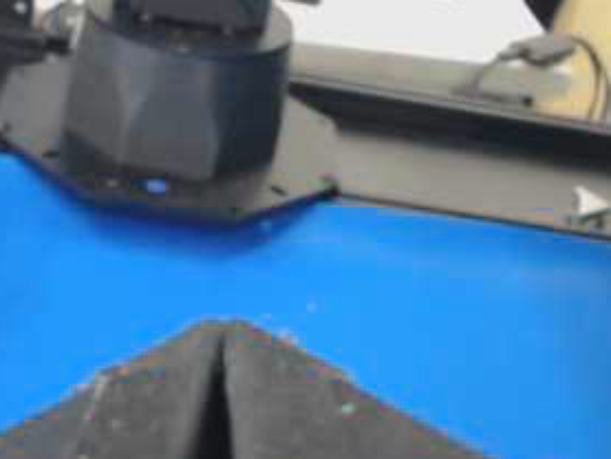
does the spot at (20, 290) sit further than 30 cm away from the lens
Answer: yes
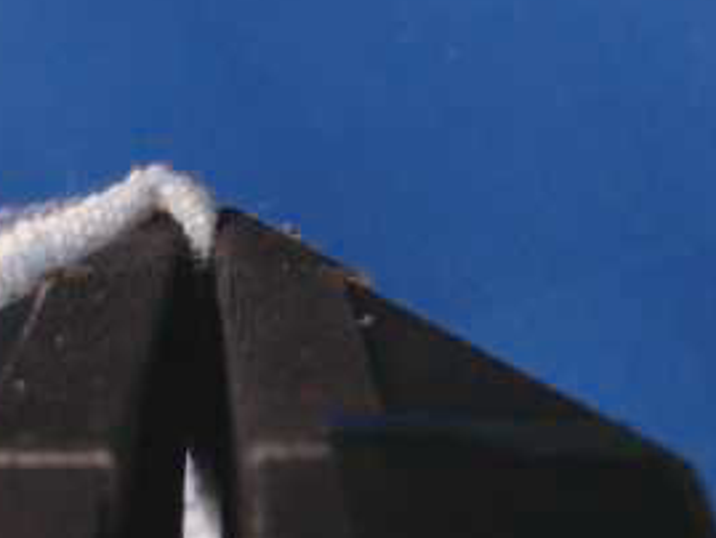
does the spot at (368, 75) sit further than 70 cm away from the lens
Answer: no
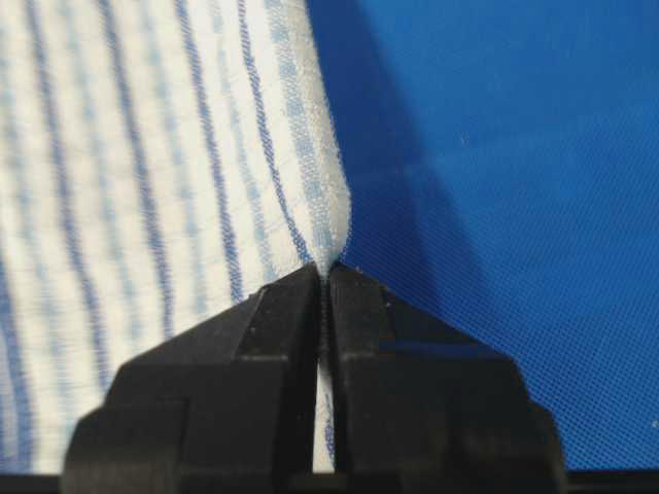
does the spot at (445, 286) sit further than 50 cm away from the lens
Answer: no
